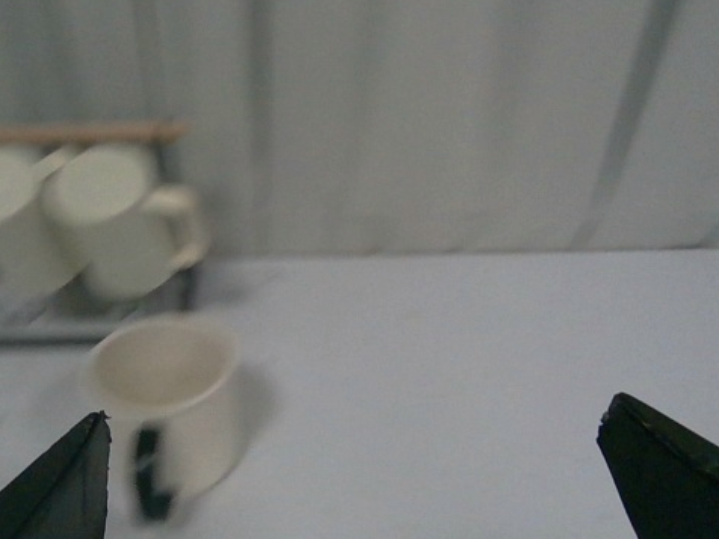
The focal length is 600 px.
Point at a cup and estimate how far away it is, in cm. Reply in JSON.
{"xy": [162, 375], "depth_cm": 44.9}
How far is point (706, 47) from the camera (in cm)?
49.3
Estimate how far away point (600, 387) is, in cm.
47.7
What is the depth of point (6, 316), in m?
0.556
